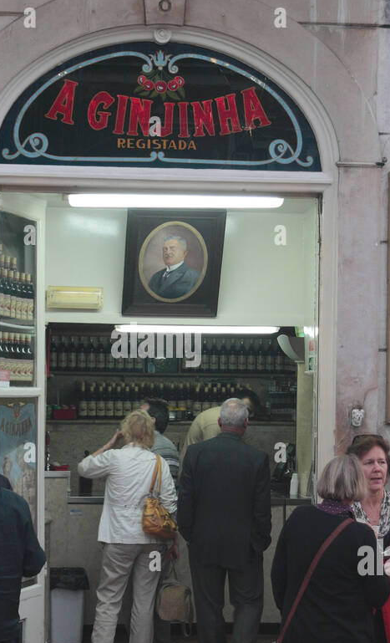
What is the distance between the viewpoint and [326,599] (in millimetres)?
5090

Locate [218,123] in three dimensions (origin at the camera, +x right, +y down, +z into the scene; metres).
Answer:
(0.15, -1.28, 7.71)

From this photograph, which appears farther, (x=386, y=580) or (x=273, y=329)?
(x=273, y=329)

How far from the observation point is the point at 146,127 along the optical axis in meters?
7.66

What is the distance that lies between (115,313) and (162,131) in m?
3.58

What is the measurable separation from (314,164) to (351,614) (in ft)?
11.5

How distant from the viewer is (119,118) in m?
7.65

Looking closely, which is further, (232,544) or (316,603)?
(232,544)

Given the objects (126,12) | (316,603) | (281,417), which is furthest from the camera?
(281,417)

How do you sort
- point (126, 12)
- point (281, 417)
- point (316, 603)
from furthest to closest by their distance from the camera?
1. point (281, 417)
2. point (126, 12)
3. point (316, 603)

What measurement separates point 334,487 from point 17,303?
11.2ft

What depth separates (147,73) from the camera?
769 centimetres

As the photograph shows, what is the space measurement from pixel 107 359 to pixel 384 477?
6024 millimetres

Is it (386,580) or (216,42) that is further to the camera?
(216,42)

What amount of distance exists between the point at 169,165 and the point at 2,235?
1186 millimetres

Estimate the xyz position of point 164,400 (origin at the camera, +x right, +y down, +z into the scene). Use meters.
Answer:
(-0.28, 0.74, 10.87)

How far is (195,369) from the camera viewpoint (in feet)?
37.7

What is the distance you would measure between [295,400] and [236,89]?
3750mm

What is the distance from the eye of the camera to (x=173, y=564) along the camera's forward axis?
8906 millimetres

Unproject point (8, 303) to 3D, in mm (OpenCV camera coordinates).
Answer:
(-1237, -122, 7785)

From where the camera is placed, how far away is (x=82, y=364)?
11.4 meters

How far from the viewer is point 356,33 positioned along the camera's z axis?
7674 millimetres

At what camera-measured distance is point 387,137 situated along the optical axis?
301 inches
